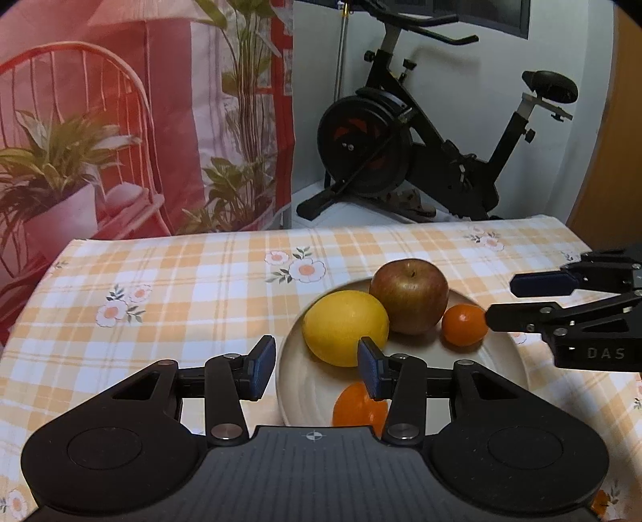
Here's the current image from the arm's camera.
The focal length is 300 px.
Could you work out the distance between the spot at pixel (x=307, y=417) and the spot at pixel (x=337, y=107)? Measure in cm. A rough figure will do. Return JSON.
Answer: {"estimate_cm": 131}
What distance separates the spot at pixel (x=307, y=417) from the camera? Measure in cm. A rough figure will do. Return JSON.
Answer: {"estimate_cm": 18}
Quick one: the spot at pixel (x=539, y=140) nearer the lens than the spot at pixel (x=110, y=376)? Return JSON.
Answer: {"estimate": false}
